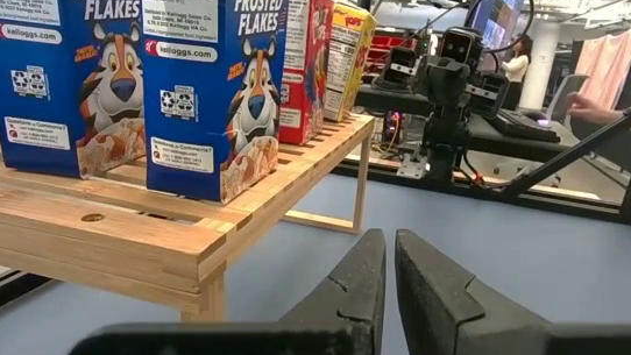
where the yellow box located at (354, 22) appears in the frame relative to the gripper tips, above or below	Above.
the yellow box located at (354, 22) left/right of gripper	Left.
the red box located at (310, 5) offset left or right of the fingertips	45 mm left.
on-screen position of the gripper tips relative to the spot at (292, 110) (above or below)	Below.
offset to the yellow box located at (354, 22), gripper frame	13 mm left / 75 mm up / 325 mm forward.
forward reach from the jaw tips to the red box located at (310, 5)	212 mm.
